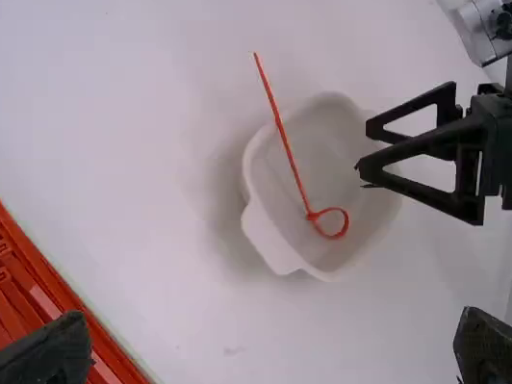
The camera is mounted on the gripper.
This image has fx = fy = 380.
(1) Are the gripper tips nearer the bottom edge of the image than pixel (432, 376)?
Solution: no
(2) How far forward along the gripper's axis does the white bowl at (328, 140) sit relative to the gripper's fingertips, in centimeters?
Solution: 32 cm
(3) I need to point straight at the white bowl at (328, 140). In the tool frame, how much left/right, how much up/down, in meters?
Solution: right: 0.06 m, down: 0.06 m
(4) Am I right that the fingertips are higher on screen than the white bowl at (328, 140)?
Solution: no
